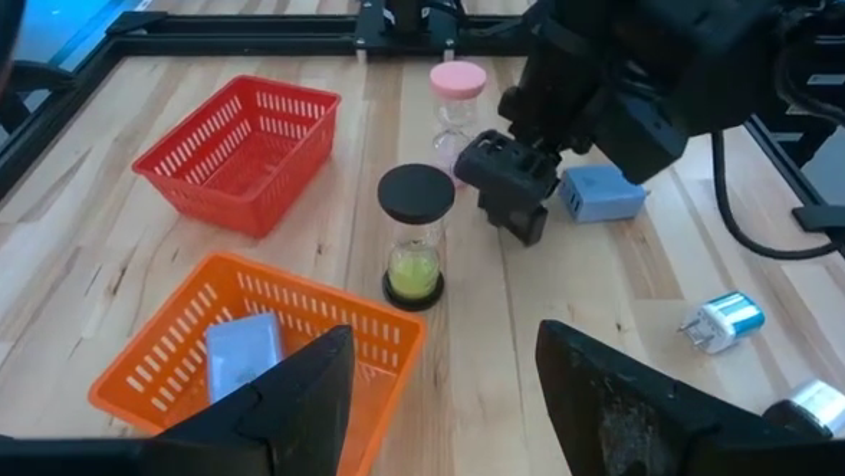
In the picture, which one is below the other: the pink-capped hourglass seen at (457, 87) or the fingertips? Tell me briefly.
The fingertips appear below the pink-capped hourglass seen at (457, 87) in the picture.
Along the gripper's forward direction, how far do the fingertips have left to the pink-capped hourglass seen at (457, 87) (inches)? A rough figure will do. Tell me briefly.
The axial distance from the jaws to the pink-capped hourglass seen at (457, 87) is 11 inches.
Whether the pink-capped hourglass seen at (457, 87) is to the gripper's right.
Yes.
